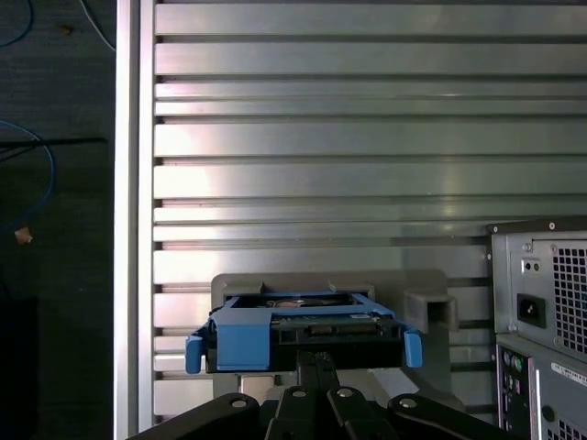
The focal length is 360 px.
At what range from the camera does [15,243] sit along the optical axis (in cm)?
113.3

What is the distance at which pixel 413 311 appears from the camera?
0.31m

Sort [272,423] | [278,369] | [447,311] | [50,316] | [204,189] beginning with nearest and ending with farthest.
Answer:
[272,423], [278,369], [447,311], [204,189], [50,316]

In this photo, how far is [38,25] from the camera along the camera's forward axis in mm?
1178

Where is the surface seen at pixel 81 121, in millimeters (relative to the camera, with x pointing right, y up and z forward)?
(-686, 331, 1161)

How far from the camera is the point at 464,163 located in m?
0.35

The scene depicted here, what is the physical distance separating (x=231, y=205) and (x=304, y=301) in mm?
118

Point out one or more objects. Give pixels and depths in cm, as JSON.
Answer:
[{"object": "grey holder", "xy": [312, 282], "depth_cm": 33.5}, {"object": "disk", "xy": [303, 334], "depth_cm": 18.4}, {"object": "power supply", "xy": [541, 302], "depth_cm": 29.0}]

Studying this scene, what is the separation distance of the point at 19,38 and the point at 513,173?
4.889ft

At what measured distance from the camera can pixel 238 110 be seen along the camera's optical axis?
0.34m

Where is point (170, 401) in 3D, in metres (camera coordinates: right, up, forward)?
(-0.113, -0.163, 0.329)

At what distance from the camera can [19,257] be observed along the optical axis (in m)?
1.13

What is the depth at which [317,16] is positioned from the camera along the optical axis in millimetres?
349

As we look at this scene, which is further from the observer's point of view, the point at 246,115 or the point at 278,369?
the point at 246,115

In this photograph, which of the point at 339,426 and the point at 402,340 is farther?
the point at 402,340

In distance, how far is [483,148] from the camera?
13.74 inches

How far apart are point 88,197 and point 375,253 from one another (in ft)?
3.58

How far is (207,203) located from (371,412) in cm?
27.2
